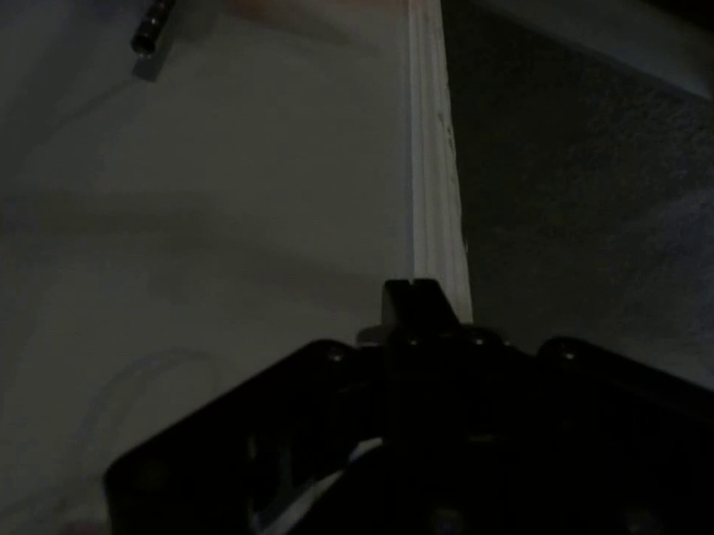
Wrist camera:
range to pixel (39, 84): 40.0cm.
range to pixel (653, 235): 161.8cm.
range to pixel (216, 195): 42.3cm.
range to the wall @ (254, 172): 44.9cm.
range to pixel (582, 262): 170.1cm.
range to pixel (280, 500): 10.4cm.
